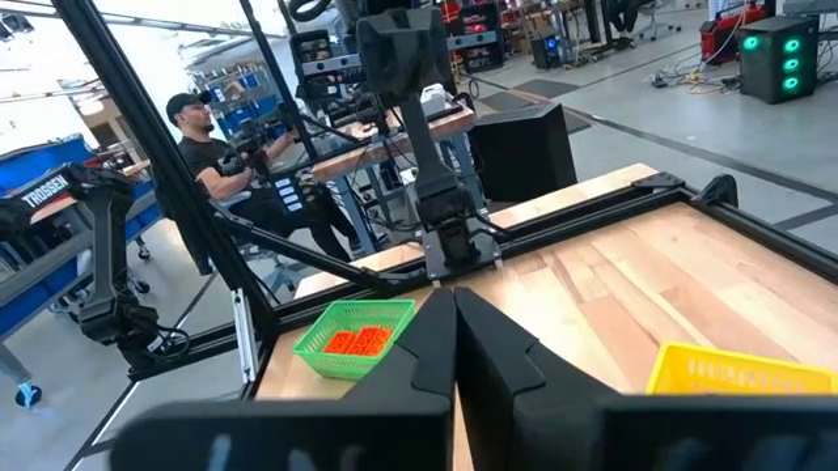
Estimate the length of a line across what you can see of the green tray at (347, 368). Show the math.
True size ≈ 13.3 cm
Opposite edges: (318, 374), (382, 300)
Size in the image = √((382 − 318)² + (374 − 300)²) = 98 px
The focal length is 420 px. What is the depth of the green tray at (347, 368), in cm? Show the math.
Depth = focal length × true size / size in the image = 420 × 13.3 / 98 = 57.0 cm
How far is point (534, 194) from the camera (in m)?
2.569
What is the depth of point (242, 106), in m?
4.574
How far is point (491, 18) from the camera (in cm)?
42.9
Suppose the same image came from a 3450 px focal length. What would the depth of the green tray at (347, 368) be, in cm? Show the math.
Depth = focal length × true size / size in the image = 3450 × 13.3 / 98 = 468.2 cm
